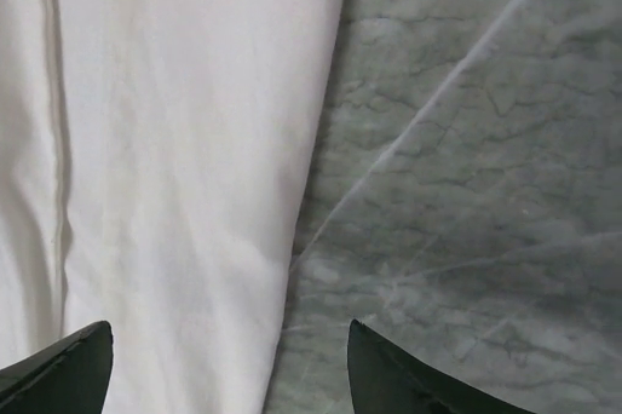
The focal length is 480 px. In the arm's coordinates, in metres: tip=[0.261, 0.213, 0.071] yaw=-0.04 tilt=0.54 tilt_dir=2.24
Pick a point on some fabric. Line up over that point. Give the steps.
Fabric: at (82, 155)
Spot straight below the gripper: (283, 261)
Gap right in the image ≈ -0.092 m
Gap up in the image ≈ 0.037 m
Image right, in the arm's axes = (cos(yaw), sin(yaw)) = (cos(-0.04), sin(-0.04)) = (0.999, -0.040)
Image up, in the arm's axes = (-sin(yaw), cos(yaw)) = (0.040, 0.999)
Move = gap right × image right + gap up × image up = -0.092 × (0.999, -0.040) + 0.037 × (0.040, 0.999) = (-0.090, 0.041) m
Goal = tip + move = (0.261, 0.213) + (-0.090, 0.041) = (0.171, 0.254) m
Length of the move = √((-0.090)² + 0.041²) = 0.099 m
Lined up before the move (within 0.02 m)? 0.099 ≥ 0.02, so no
